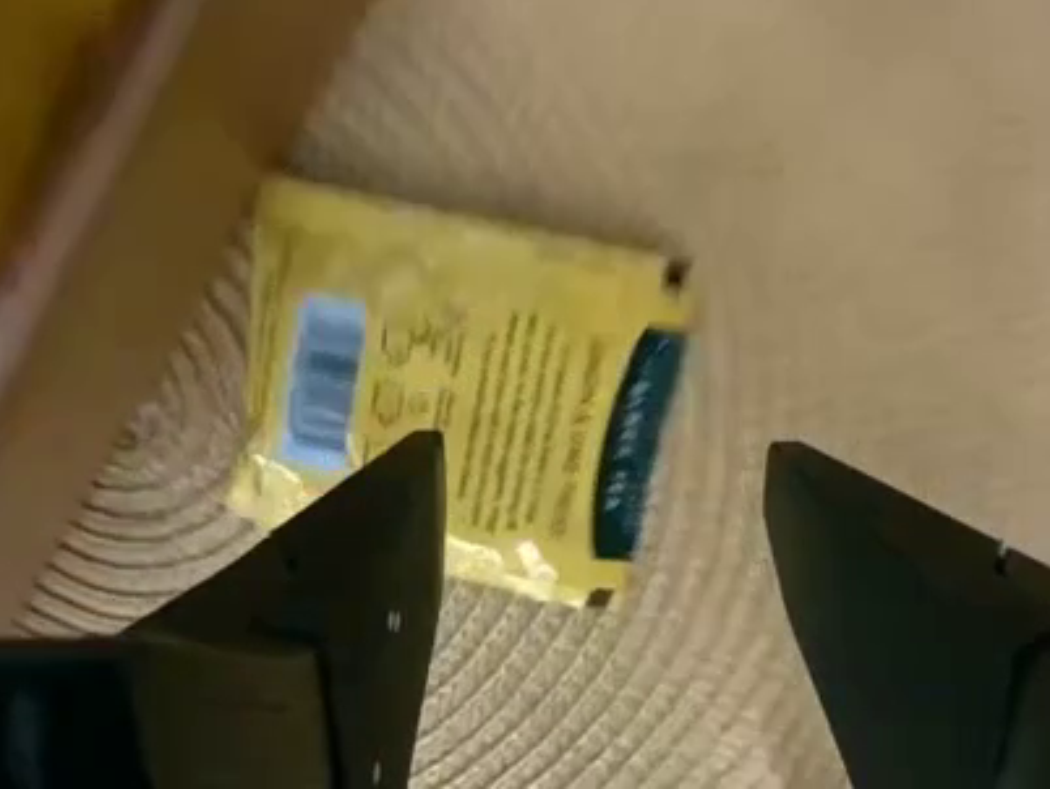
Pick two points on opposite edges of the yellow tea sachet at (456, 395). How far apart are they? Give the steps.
Real size ≈ 7.5 cm
Endpoints: (250, 348), (657, 442)
Size in the image = √((657 − 250)² + (442 − 348)²) = 418 px
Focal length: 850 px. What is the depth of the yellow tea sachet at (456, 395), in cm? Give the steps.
Distance from the camera = focal length × real size ÷ size in the image = 850 × 7.5 ÷ 418 = 15.3 cm
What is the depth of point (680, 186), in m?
0.14
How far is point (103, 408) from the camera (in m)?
0.14
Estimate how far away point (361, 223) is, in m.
0.15
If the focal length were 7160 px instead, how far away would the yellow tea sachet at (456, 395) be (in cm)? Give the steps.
Distance from the camera = focal length × real size ÷ size in the image = 7160 × 7.5 ÷ 418 = 128.5 cm
